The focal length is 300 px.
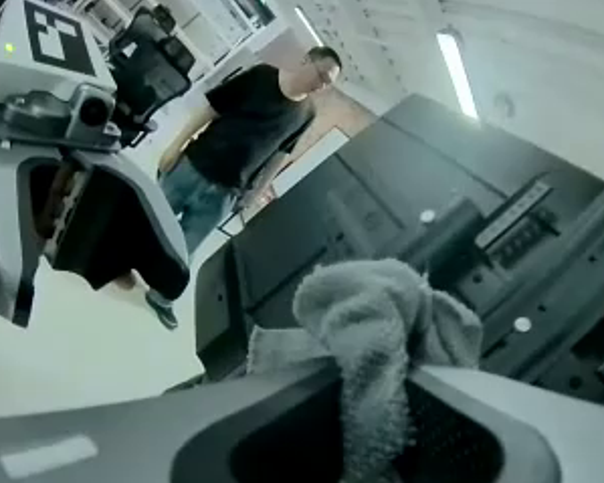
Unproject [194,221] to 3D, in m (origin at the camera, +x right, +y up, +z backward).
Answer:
(-0.592, 0.103, -1.706)

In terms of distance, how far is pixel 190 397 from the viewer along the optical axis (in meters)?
0.078

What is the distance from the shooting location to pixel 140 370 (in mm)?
1611

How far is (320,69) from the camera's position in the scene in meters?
1.298

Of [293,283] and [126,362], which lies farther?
[126,362]

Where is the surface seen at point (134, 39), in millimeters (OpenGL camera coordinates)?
(-1908, 2057, -2799)

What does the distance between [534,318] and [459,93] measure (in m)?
2.211

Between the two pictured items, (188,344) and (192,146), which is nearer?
(192,146)

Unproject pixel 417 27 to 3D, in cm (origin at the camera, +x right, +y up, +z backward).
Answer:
(101.6, 204.5, -233.3)

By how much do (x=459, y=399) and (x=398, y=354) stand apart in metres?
0.025

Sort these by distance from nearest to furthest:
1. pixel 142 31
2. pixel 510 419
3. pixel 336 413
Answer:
pixel 510 419 → pixel 336 413 → pixel 142 31

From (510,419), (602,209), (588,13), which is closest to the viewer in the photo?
(510,419)

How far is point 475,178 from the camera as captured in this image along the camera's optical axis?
1.347ft

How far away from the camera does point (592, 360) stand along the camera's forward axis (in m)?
0.154

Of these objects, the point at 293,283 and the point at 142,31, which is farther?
the point at 142,31

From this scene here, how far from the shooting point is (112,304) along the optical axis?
1746 millimetres

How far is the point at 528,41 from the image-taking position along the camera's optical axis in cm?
133.0

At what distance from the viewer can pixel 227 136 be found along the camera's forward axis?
1.481 m

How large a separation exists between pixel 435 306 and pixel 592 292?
0.602 feet

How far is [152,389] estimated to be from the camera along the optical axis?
159.3 centimetres

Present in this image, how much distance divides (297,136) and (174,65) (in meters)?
1.462

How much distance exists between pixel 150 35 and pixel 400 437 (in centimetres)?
377.0

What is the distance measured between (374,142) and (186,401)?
2.098ft
